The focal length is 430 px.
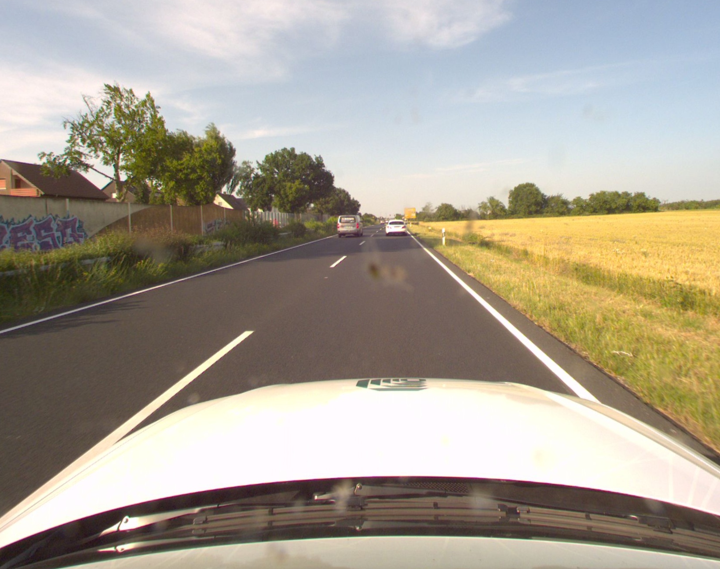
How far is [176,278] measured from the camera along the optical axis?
1267 centimetres

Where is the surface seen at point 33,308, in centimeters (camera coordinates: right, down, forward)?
(-576, 36, 810)

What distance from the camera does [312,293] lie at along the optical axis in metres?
9.13

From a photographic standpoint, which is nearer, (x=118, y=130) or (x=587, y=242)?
(x=587, y=242)

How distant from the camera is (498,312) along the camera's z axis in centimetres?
688

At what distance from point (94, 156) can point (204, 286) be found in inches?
1570

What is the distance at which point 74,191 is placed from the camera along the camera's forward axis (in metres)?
56.8

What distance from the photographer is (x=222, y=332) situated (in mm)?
6228

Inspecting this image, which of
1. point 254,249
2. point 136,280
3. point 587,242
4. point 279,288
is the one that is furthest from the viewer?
point 587,242

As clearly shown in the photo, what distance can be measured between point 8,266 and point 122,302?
200cm

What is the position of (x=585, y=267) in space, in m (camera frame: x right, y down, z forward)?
(7.83, -0.60, 14.45)

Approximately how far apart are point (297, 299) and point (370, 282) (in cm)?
256

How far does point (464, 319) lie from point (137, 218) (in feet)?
109

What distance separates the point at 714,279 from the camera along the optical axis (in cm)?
1037

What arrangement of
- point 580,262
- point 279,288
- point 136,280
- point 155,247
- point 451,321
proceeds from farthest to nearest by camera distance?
point 580,262, point 155,247, point 136,280, point 279,288, point 451,321

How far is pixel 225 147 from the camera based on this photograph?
54.8 m

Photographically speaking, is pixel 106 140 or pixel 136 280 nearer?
pixel 136 280

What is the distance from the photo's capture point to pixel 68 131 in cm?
3871

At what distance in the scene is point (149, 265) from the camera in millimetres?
12309

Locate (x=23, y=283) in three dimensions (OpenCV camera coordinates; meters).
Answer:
(-6.24, -0.08, 8.45)

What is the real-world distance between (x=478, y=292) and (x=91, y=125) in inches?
1639

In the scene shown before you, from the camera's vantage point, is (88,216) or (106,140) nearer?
(88,216)

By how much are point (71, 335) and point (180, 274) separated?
6864 millimetres
